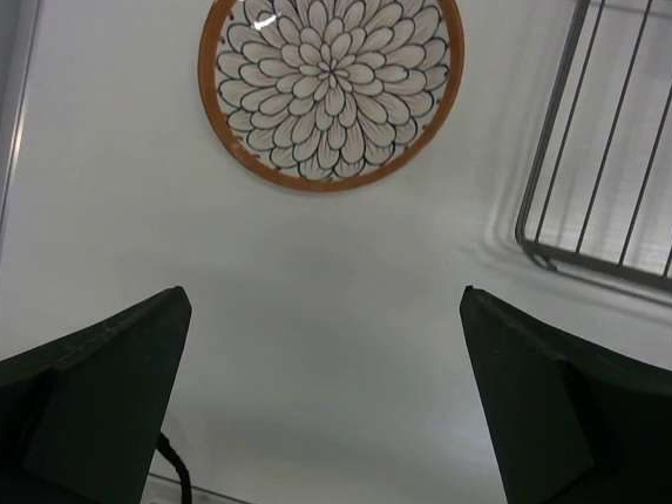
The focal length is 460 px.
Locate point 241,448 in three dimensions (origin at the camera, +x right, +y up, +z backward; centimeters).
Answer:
(-8.0, -16.7, -39.3)

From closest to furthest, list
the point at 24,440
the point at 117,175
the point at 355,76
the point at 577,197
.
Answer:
the point at 24,440 → the point at 577,197 → the point at 355,76 → the point at 117,175

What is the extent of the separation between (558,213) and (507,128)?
3.02 inches

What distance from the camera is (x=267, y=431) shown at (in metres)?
0.388

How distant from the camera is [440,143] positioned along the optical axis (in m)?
0.361

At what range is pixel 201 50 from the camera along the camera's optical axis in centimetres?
36.0

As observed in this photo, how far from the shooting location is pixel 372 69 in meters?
0.364

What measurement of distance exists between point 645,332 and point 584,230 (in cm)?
8.8

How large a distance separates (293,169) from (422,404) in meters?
0.213

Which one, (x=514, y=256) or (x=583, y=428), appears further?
(x=514, y=256)

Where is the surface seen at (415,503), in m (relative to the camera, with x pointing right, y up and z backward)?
(0.064, -0.201, -0.367)

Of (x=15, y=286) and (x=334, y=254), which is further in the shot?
(x=15, y=286)

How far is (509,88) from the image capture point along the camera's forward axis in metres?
0.350

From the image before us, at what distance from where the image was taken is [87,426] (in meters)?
0.093

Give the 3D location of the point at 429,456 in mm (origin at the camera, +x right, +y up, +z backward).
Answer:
(75, -162, -365)

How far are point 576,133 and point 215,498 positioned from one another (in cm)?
42.0

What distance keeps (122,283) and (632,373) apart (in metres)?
0.412

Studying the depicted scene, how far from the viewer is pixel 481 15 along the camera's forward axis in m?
0.353

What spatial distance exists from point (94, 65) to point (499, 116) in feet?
1.175

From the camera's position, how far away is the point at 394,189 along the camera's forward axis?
1.206 ft

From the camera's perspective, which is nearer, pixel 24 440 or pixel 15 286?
pixel 24 440

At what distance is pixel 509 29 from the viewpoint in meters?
0.350

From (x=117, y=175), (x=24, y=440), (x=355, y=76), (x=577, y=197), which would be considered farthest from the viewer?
(x=117, y=175)
